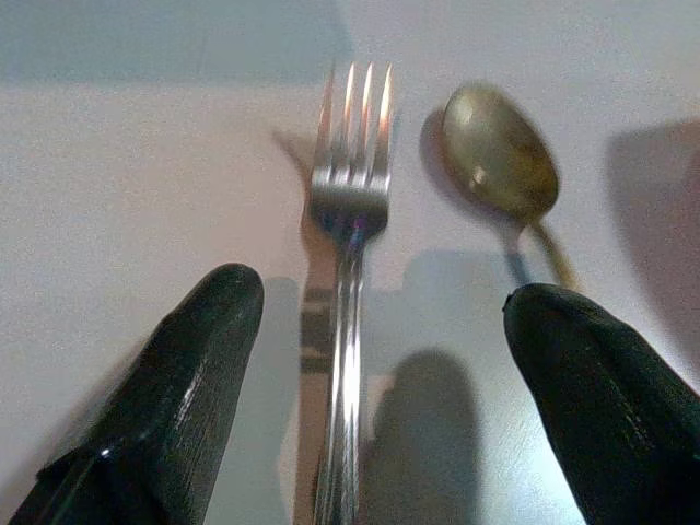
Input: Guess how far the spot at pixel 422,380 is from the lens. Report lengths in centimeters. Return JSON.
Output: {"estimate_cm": 11.0}
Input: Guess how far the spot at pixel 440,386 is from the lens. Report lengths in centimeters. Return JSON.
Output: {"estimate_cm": 11.0}
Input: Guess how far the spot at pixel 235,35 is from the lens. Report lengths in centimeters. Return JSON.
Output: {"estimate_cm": 18.4}
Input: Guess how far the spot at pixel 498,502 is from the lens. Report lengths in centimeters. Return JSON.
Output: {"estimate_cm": 9.7}
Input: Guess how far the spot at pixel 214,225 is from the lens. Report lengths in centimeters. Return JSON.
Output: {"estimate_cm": 12.7}
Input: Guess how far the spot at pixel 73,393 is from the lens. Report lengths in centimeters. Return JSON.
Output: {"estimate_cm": 9.9}
